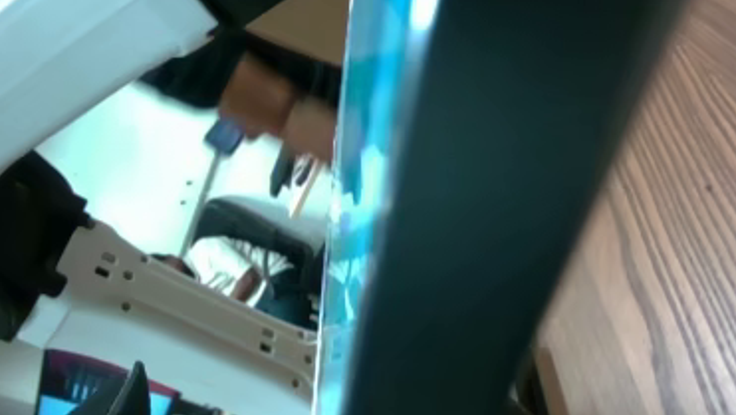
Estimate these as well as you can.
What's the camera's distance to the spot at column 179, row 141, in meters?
Roughly 2.659 meters
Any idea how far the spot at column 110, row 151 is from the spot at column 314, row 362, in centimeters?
Roughly 253.1 centimeters
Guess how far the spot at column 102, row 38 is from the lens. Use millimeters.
Roughly 220 millimeters
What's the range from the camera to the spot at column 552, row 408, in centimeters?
Roughly 48.4 centimeters
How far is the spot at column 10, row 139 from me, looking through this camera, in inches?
Roughly 10.0 inches
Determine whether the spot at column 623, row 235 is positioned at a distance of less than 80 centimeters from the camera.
Yes
